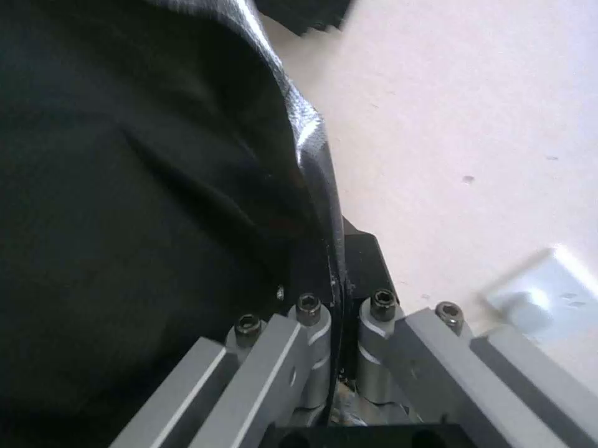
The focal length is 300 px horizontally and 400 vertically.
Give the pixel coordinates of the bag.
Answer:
(156, 162)

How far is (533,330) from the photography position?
38.8cm

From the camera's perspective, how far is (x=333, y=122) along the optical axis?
0.35m
